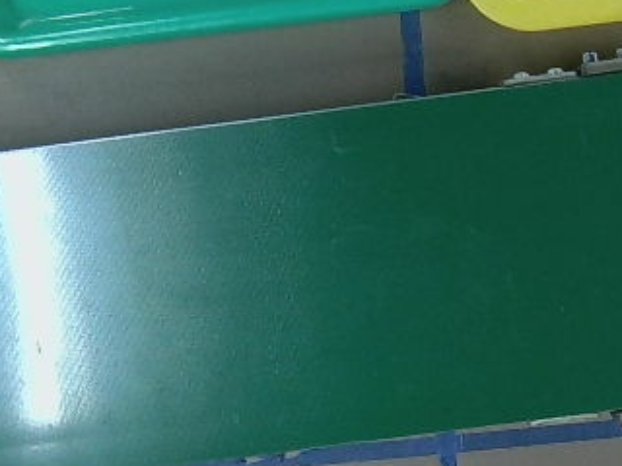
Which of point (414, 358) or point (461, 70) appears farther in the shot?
point (461, 70)

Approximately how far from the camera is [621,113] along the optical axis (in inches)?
14.92

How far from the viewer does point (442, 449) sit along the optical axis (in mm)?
473

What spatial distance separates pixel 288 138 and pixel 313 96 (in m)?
0.073

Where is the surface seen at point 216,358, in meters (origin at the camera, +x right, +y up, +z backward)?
(-0.042, -0.056, -0.410)

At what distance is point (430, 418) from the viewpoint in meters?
0.400

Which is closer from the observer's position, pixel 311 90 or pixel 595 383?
pixel 595 383

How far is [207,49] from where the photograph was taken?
0.469 metres

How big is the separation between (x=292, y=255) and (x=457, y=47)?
0.140 metres

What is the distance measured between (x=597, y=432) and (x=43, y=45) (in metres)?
0.336

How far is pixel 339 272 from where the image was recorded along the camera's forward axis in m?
0.400

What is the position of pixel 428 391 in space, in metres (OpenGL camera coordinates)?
(0.052, -0.071, -0.399)

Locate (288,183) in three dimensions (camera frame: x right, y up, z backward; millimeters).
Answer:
(-9, 21, -400)

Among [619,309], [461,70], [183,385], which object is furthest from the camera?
[461,70]

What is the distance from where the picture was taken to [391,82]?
459 millimetres

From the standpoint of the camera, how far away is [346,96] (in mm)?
462

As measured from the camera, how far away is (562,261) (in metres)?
0.387

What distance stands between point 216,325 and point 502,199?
0.138 m

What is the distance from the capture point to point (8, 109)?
48.3 cm

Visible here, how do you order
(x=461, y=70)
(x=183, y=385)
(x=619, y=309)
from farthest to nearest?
(x=461, y=70) → (x=183, y=385) → (x=619, y=309)

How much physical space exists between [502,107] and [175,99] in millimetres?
173

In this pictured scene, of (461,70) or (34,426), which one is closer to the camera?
(34,426)

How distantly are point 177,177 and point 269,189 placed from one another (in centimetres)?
4.0
